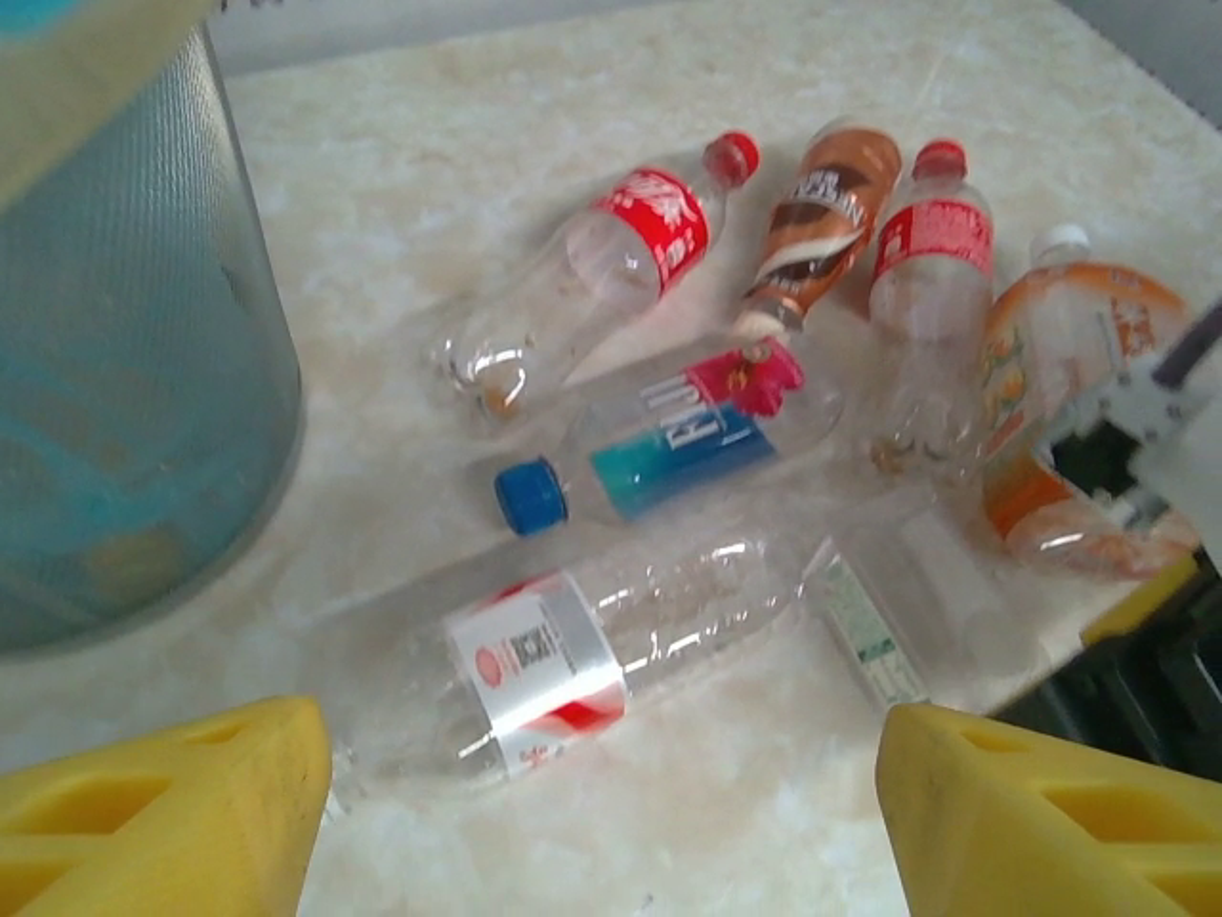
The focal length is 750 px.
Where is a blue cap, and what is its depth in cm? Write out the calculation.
Location: (527, 488)
Endpoints: (520, 465), (541, 529)
Size in pixels = √((541 − 520)² + (529 − 465)²) = 67 px
Physical size ≈ 2.8 cm
Distance from the camera = focal length × physical size / size in pixels = 750 × 2.8 / 67 = 31.3 cm
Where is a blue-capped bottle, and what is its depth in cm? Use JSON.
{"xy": [684, 419], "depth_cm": 32.5}
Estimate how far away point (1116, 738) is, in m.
0.20
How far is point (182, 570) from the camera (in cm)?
30.0
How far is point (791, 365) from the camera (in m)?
0.34
